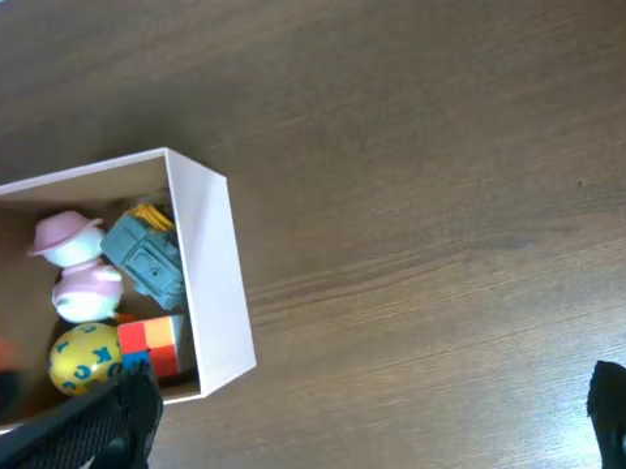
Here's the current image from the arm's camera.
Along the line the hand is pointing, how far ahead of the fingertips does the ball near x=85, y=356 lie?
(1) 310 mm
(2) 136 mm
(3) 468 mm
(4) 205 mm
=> 4
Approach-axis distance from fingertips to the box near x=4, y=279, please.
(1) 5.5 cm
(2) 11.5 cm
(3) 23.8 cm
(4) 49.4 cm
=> 3
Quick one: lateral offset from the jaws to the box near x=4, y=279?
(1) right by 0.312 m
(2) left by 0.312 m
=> 2
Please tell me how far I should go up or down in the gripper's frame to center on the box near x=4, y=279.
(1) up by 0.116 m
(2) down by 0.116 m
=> 2
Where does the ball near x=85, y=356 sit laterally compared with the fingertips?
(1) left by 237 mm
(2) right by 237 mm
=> 1
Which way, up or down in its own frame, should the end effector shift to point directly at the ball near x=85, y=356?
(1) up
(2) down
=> 2
